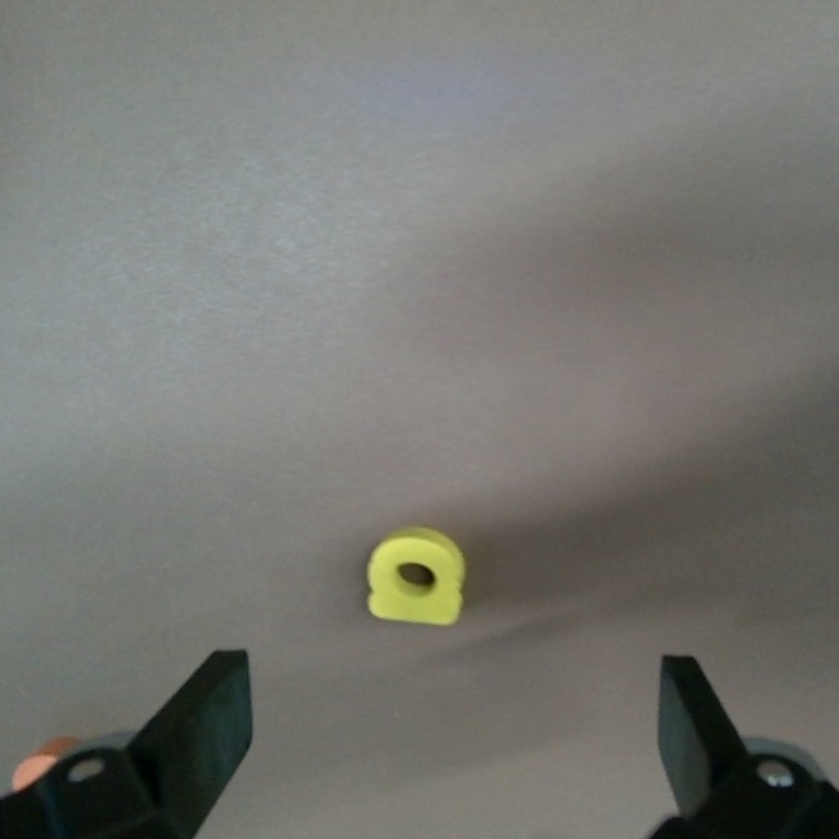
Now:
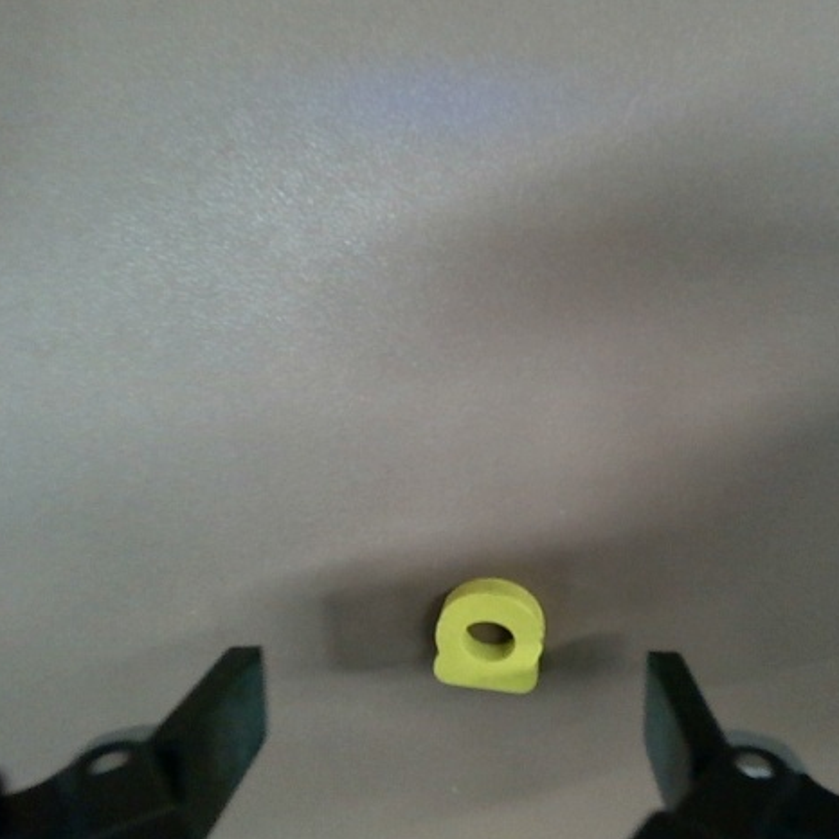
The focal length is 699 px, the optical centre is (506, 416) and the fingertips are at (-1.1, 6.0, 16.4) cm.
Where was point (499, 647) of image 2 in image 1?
[424, 586]
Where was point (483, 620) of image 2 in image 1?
[409, 561]
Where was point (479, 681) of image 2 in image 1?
[409, 615]
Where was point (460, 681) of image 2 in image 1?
[392, 615]
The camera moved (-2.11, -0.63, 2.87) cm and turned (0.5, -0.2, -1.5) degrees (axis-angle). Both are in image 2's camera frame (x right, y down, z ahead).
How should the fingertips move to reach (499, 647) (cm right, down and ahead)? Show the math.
Same point in image 1: (424, 586)
Lens distortion: small
With the camera's turn undone = (424, 586) rotated by (-0.5, 0.2, 1.5) degrees = (422, 590)
Disparity in x = 422 - 499 = -77 px
Pixels from centre = 422 - 506 = -84 px
Depth = (focal length * move right - pixels from centre * move ahead) / disparity = (699 * (-2.11) - (-84) * 2.87) / (-77) = (-1474.89 - (-241.08)) / (-77) = -1233.81 / (-77) = 16.0 cm
Right of the camera = (x - centre x) * depth / focal length = (499 - 506) * 16.0 / 699 = -0.2 cm
Down from the camera = (y - centre y) * depth / focal length = (647 - 416) * 16.0 / 699 = 5.3 cm
Offset = (right, down, depth) - fingertips = (-0.2, 5.3, 16.0) - (-1.1, 6.0, 16.4) = (0.9, -0.7, -0.4) cm
Would closing now pinch that exact spot? yes
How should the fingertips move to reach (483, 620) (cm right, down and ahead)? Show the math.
Same point in image 1: (409, 561)
Lens distortion: small
With the camera's turn undone = (409, 561) rotated by (-0.5, 0.2, 1.5) degrees = (407, 565)
Disparity in x = 407 - 483 = -76 px
Pixels from centre = 407 - 506 = -99 px
Depth = (focal length * move right - pixels from centre * move ahead) / disparity = (699 * (-2.11) - (-99) * 2.87) / (-76) = (-1474.89 - (-284.13)) / (-76) = -1190.76 / (-76) = 15.7 cm
Right of the camera = (x - centre x) * depth / focal length = (483 - 506) * 15.7 / 699 = -0.5 cm
Down from the camera = (y - centre y) * depth / focal length = (620 - 416) * 15.7 / 699 = 4.6 cm
Offset = (right, down, depth) - fingertips = (-0.5, 4.6, 15.7) - (-1.1, 6.0, 16.4) = (0.6, -1.4, -0.7) cm
Would closing now pinch that exact spot? maybe
